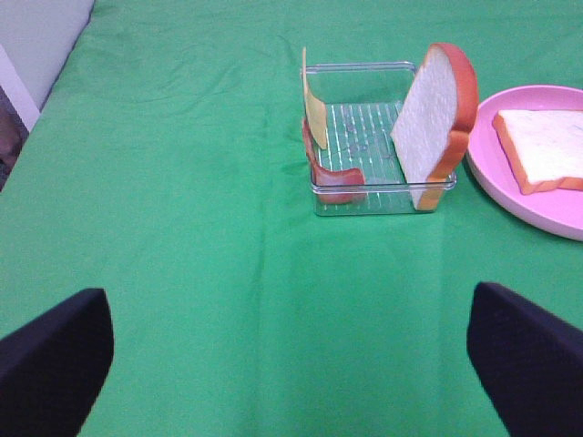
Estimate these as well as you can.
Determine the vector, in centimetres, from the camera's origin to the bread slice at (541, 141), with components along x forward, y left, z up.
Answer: (46.8, -25.9, 5.9)
